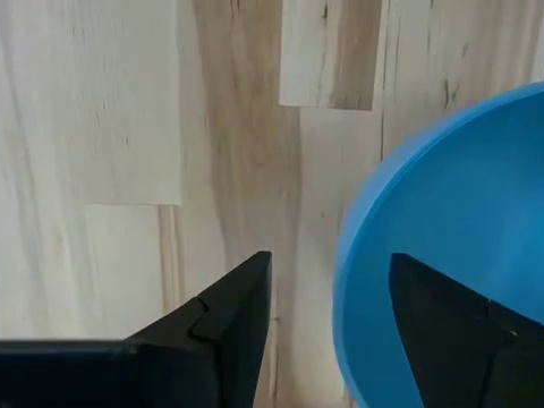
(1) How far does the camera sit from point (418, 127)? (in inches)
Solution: Around 7.1 inches.
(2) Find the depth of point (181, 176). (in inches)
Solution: Point (181, 176) sits about 7.0 inches away.
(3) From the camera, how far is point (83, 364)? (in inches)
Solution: I'd estimate 1.4 inches.
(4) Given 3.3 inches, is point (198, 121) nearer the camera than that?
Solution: No
